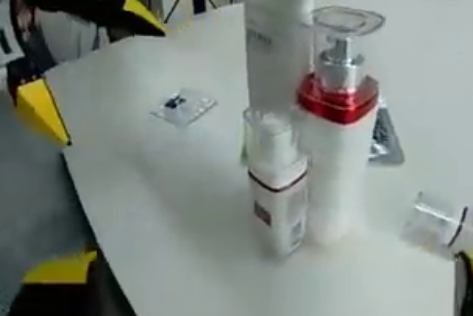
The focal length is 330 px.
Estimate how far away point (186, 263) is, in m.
0.220
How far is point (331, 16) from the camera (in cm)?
16.2
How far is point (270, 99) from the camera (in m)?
0.211
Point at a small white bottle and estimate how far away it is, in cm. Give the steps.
Location: (278, 169)
Edge pixels: (250, 184), (306, 178)
Size in pixels = √((306 - 250)² + (184 - 178)²) = 56 px
True size ≈ 3.2 cm
Depth = focal length · true size / size in pixels = 330 · 3.2 / 56 = 18.9 cm
